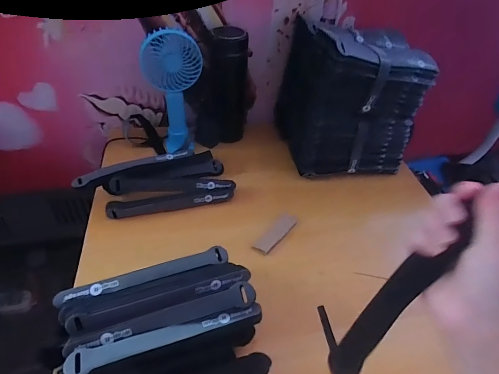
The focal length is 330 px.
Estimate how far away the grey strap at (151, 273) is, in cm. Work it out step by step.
Opposite edges: (52, 300), (227, 251)
True span ≈ 21.5 cm
Span in pixels = sqrt((227 - 52)^2 + (300 - 251)^2) = 182 px
Depth = focal length * true span / span in pixels = 330 * 21.5 / 182 = 39.0 cm
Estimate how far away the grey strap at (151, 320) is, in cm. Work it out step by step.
Opposite edges: (65, 344), (255, 292)
True span ≈ 21.1 cm
Span in pixels = sqrt((255 - 65)^2 + (344 - 292)^2) = 197 px
Depth = focal length * true span / span in pixels = 330 * 21.1 / 197 = 35.3 cm
